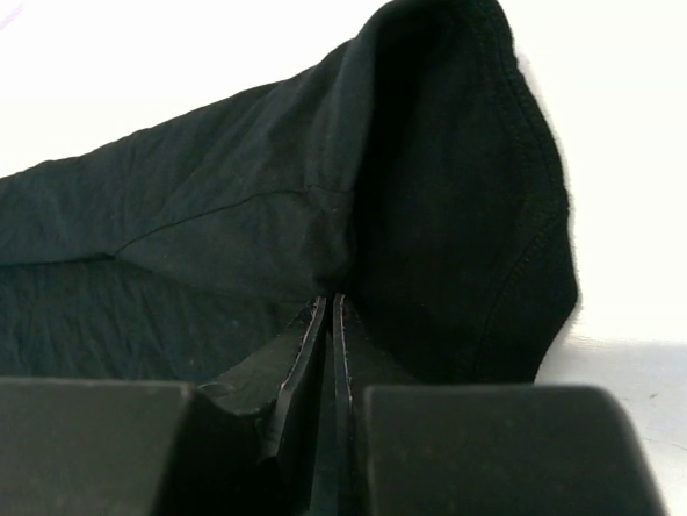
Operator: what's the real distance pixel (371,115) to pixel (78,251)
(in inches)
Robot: Close to 10.7 inches.
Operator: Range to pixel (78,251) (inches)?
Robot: Its depth is about 13.3 inches.
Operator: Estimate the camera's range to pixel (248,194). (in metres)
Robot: That's 0.213 metres.
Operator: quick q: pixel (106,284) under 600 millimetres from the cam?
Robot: Yes.
